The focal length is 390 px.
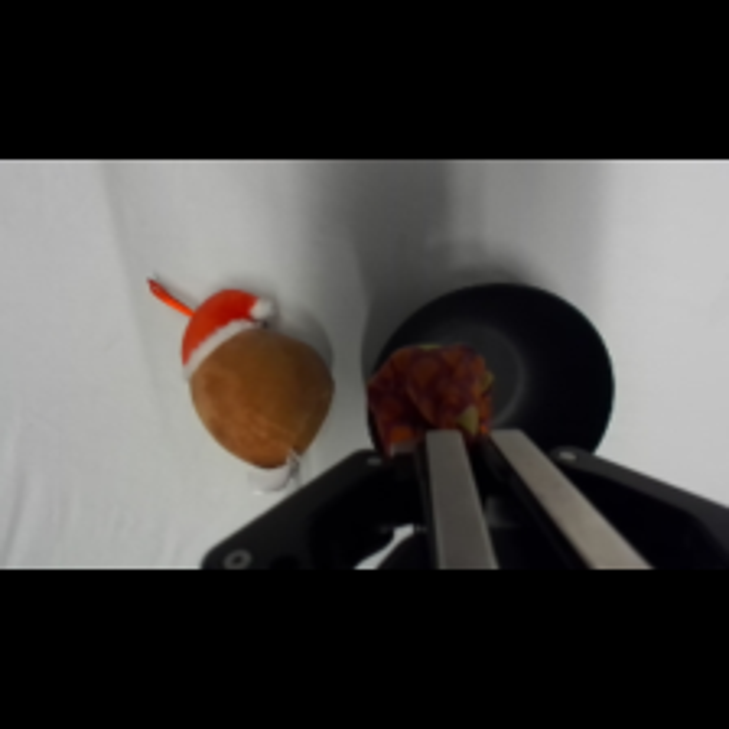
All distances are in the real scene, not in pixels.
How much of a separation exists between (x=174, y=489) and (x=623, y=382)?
1.344 ft

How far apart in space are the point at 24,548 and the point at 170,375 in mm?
228

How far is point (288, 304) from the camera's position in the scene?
1.030ft

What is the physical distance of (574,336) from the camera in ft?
0.92

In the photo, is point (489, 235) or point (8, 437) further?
point (8, 437)

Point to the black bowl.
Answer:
[561, 359]

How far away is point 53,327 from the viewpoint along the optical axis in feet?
1.03

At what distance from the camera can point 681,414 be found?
35.4 centimetres

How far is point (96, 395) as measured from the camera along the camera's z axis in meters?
0.33

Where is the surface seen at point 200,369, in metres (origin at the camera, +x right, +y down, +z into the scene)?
(-0.112, 0.000, 0.266)

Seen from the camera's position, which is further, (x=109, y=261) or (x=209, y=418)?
(x=109, y=261)

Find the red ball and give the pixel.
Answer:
(431, 395)

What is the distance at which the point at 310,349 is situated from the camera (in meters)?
0.29

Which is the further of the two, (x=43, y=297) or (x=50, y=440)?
(x=50, y=440)

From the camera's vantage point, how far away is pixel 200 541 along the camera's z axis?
1.221 ft

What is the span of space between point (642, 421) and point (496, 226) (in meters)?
0.22

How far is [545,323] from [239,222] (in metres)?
0.24

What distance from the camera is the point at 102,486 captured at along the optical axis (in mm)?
353

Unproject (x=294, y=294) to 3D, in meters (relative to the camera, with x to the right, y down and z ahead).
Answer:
(-0.057, -0.060, 0.312)
